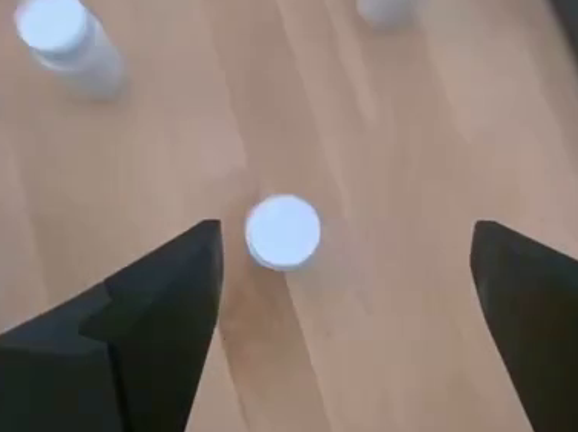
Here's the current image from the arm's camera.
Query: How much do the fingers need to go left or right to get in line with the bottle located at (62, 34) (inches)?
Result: Left: 5.5 inches
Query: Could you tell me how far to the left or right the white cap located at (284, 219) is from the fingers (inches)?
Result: Left: 0.8 inches
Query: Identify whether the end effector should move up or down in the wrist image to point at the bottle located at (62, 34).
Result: Up
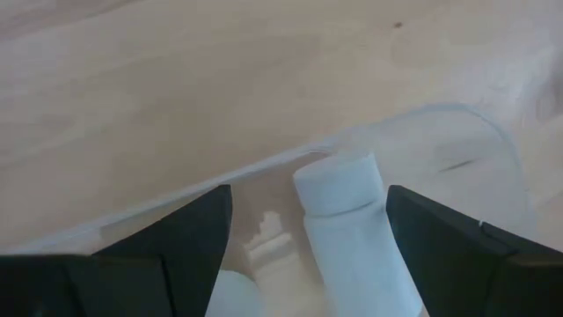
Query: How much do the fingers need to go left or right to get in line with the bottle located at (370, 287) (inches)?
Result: Right: 1.1 inches
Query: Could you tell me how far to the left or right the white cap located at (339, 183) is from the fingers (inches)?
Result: Right: 0.5 inches
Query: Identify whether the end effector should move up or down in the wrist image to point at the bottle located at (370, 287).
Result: Down
